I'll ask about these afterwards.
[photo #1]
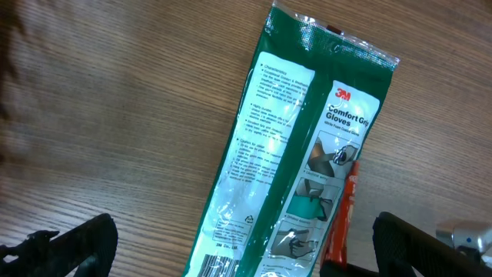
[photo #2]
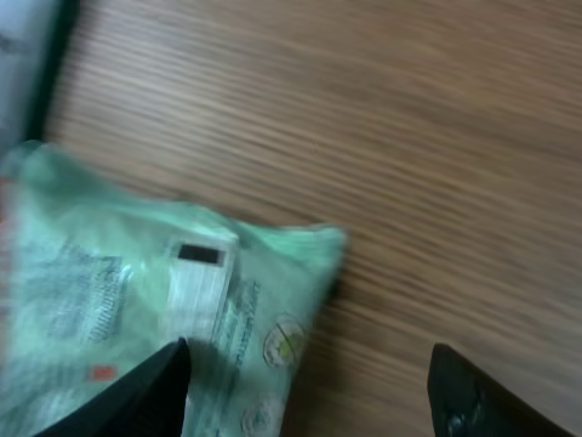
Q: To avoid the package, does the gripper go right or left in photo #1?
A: Left
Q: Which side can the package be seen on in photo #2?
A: Left
